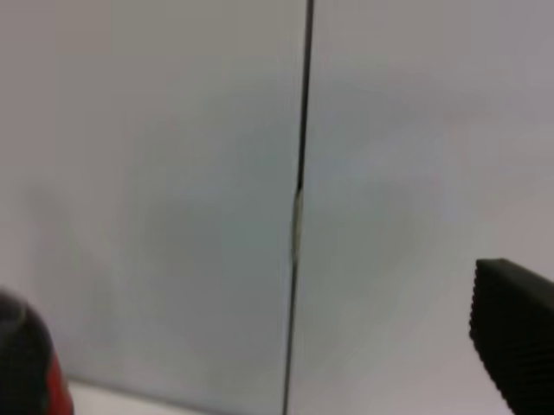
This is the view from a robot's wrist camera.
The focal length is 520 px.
distance the surface at column 332, row 255 to the surface at column 360, row 329 - 6.6 cm
distance the surface at column 317, row 45 to the surface at column 154, row 332 - 28.3 cm
distance the surface at column 364, row 287 to the surface at column 77, row 336 - 27.9 cm
measured depth of the surface at column 332, row 255 - 36.7 cm
